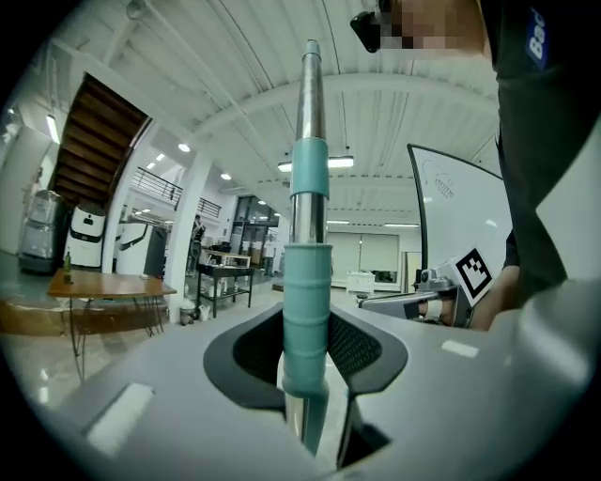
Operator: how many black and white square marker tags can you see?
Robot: there's one black and white marker tag.
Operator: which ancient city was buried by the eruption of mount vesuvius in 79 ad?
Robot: pompeii was buried by that eruption.
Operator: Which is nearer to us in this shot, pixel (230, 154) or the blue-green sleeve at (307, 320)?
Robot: the blue-green sleeve at (307, 320)
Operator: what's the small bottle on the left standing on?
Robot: it's standing on the wooden table.
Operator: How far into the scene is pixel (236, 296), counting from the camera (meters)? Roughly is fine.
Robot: 3.2 meters
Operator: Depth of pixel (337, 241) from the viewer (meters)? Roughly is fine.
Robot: 6.1 meters
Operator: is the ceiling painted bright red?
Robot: no, it's whitish.
